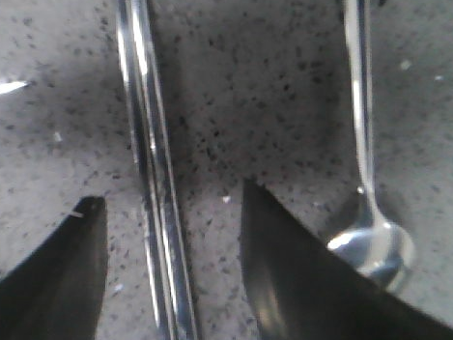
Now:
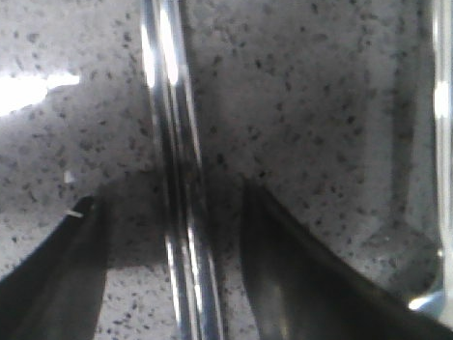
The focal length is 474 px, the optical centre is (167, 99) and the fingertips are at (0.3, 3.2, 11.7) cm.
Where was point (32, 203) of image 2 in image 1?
[26, 159]
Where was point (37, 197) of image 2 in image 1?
[30, 154]
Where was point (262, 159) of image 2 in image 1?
[216, 121]
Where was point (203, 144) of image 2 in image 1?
[167, 109]
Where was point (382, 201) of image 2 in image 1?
[316, 154]
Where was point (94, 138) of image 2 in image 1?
[77, 104]
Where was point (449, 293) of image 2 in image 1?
[373, 231]
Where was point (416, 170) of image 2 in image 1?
[343, 128]
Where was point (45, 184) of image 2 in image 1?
[37, 143]
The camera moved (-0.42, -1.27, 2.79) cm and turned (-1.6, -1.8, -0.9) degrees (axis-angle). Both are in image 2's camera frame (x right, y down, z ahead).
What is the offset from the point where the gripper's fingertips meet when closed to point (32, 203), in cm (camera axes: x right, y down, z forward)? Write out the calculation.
Match in image 1: (26, 159)
Lens distortion: small
Without the rotation = (26, 159) rotated by (1.6, 1.8, 0.9) degrees = (42, 143)
Shift in y = 143 - 203 = -60 px
Pixels from centre = 143 - 99 = 44 px
Depth = (focal length * move down - pixels from centre * move ahead) / shift = (474 * (-1.27) - 44 * 2.79) / (-60) = (-601.98 - 122.76) / (-60) = -724.74 / (-60) = 12.1 cm
Right of the camera = (x - centre x) * depth / focal length = (32 - 167) * 12.1 / 474 = -3.4 cm
Down from the camera = (y - centre y) * depth / focal length = (203 - 99) * 12.1 / 474 = 2.7 cm
Offset = (right, down, depth) - fingertips = (-3.4, 2.7, 12.1) - (0.3, 3.2, 11.7) = (-3.7, -0.5, 0.4) cm
Between the fingers? maybe
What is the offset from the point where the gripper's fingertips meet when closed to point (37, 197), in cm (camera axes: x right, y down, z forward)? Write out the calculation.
Match in image 1: (30, 154)
Lens distortion: small
Without the rotation = (30, 154) rotated by (1.6, 1.8, 0.9) degrees = (46, 138)
Shift in y = 138 - 197 = -59 px
Pixels from centre = 138 - 99 = 39 px
Depth = (focal length * move down - pixels from centre * move ahead) / shift = (474 * (-1.27) - 39 * 2.79) / (-59) = (-601.98 - 108.81) / (-59) = -710.79 / (-59) = 12.0 cm
Right of the camera = (x - centre x) * depth / focal length = (37 - 167) * 12.0 / 474 = -3.3 cm
Down from the camera = (y - centre y) * depth / focal length = (197 - 99) * 12.0 / 474 = 2.5 cm
Offset = (right, down, depth) - fingertips = (-3.3, 2.5, 12.0) - (0.3, 3.2, 11.7) = (-3.6, -0.7, 0.3) cm
Between the fingers? maybe
